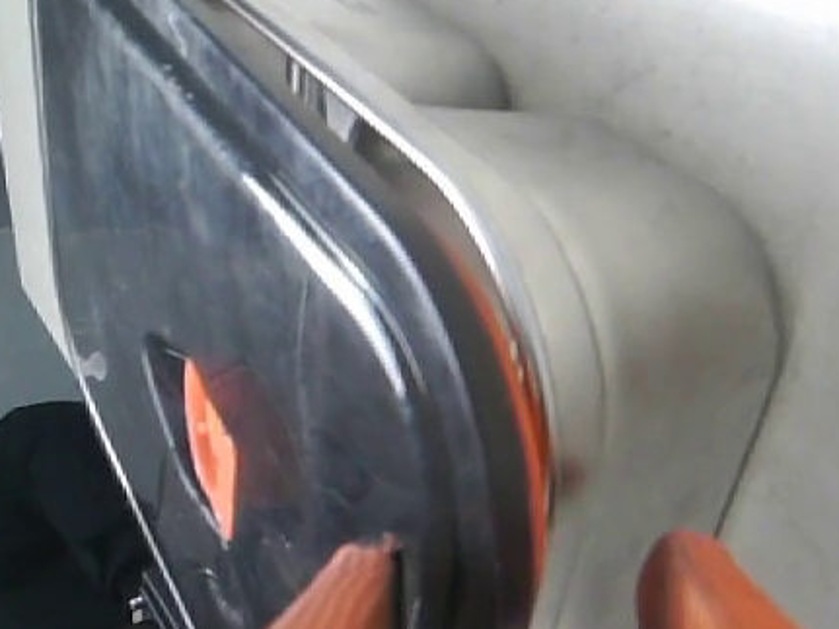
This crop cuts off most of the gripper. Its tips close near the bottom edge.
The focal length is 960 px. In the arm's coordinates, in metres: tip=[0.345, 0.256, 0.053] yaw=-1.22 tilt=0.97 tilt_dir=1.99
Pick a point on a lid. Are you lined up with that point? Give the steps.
Lid: pixel (250, 314)
Going straight down, the gripper lands at: (532, 605)
Offset right in the picture ≈ -0.054 m
Offset up in the picture ≈ 0.023 m
Picture right, in the arm's axes = (cos(yaw), sin(yaw)) = (cos(-1.22), sin(-1.22)) = (0.344, -0.939)
Picture up, in the arm's axes = (-sin(yaw), cos(yaw)) = (0.939, 0.344)
Move = offset right · picture right + offset up · picture up = -0.054 · (0.344, -0.939) + 0.023 · (0.939, 0.344) = (0.003, 0.059) m
Goal = tip + move = (0.345, 0.256) + (0.003, 0.059) = (0.348, 0.315) m
Length of the move = √(0.003² + 0.059²) = 0.059 m
Lined up (within 0.02 m)? 0.059 ≥ 0.02, so no
